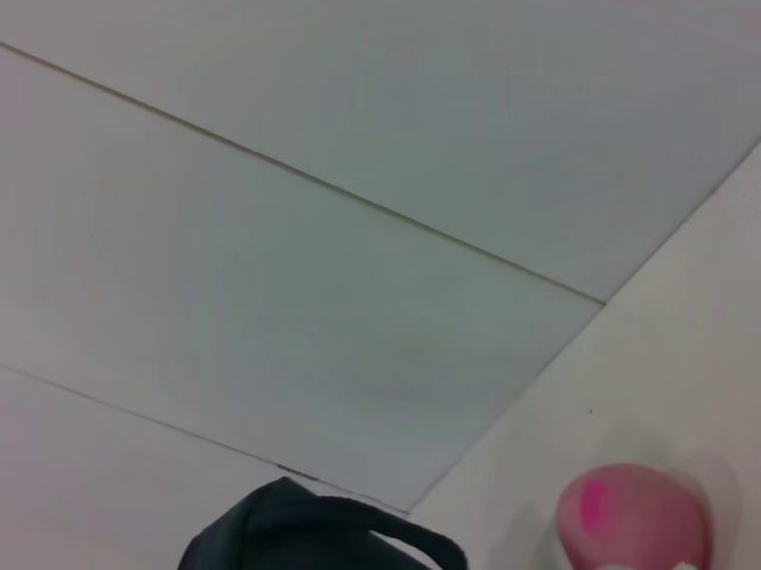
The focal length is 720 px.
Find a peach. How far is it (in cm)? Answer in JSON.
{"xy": [636, 523], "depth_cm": 28.2}
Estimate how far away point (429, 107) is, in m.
0.398
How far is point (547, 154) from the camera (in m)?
0.409
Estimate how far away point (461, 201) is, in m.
0.440
